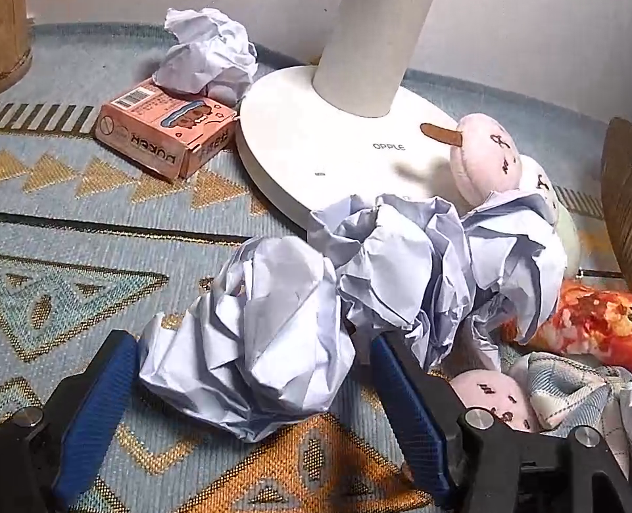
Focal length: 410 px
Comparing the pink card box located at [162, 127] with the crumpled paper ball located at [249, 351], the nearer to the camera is the crumpled paper ball.
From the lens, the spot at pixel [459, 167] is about 17 centimetres away.
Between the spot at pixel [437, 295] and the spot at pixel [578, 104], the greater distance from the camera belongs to the spot at pixel [578, 104].
